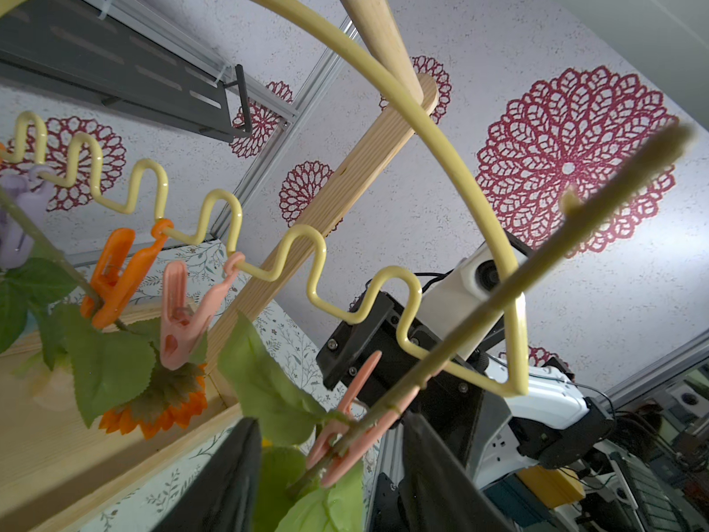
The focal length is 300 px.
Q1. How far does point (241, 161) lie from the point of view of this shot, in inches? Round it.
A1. It's 31 inches away.

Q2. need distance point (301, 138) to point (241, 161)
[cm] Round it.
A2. I get 18 centimeters.

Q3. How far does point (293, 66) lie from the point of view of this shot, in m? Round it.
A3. 0.67 meters, roughly.

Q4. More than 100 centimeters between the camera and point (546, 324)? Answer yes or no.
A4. No

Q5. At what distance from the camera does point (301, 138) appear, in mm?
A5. Point (301, 138) sits about 821 millimeters away.

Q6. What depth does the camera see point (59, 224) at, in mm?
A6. About 480 millimeters from the camera.

